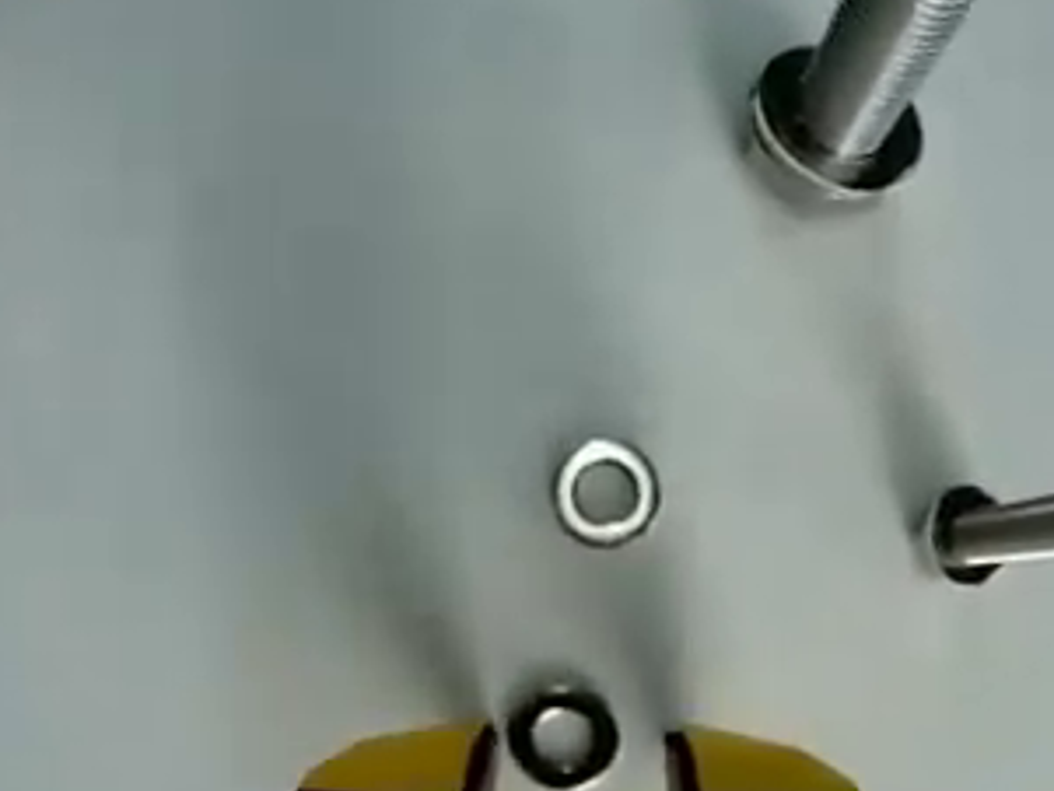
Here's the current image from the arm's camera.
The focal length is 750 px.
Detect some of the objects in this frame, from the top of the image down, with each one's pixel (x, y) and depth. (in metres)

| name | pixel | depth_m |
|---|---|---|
| silver metal ring | [628, 460] | 0.133 |
| silver metal ring | [600, 747] | 0.121 |

